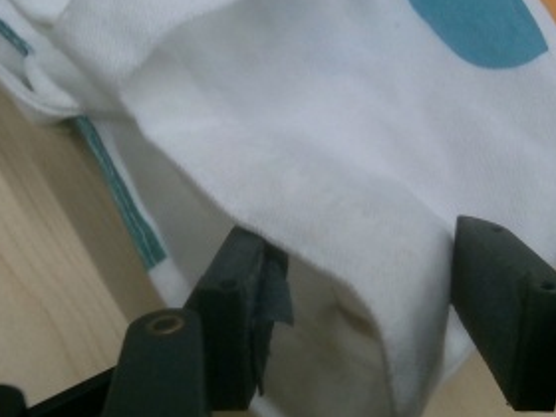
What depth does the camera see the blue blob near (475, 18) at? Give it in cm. 18.8 cm.
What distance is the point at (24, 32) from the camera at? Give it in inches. 5.0 in.
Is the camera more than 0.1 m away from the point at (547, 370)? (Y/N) N.
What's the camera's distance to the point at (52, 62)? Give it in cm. 12.3 cm.
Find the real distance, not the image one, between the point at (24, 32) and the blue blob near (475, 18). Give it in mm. 174 mm.
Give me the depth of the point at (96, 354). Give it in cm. 12.4 cm.
